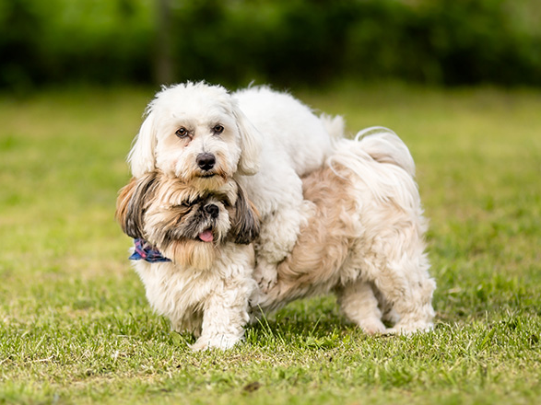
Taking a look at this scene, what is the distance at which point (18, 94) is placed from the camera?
62.4 feet

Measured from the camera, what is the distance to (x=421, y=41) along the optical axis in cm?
2228

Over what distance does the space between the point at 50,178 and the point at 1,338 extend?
20.2 feet

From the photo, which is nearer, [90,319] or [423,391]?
[423,391]

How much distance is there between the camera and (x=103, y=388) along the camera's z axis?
411cm

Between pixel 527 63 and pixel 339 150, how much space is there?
19710mm

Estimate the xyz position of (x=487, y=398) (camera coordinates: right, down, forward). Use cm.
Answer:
(92, 83, 371)

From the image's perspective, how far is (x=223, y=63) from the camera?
20.8m

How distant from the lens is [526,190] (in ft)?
31.1

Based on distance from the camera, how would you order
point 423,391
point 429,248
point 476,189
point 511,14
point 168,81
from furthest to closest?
point 511,14
point 168,81
point 476,189
point 429,248
point 423,391

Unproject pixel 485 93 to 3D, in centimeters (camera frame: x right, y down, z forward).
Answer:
(519, -264, 2117)

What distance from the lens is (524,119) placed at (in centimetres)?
1738

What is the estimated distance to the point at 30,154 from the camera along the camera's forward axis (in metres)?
12.5

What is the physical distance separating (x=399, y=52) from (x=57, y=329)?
57.7ft

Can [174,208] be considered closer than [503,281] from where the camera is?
Yes

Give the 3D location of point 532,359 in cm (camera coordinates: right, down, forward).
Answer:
(129, 78, 434)

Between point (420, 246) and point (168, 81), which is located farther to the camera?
point (168, 81)

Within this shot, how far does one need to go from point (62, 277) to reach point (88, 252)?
0.85 metres

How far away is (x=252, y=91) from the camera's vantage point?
526 cm

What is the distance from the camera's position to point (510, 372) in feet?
13.6

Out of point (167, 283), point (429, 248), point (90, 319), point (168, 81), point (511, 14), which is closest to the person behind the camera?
point (167, 283)

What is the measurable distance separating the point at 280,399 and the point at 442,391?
73cm

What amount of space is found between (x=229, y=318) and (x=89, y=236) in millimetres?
4036
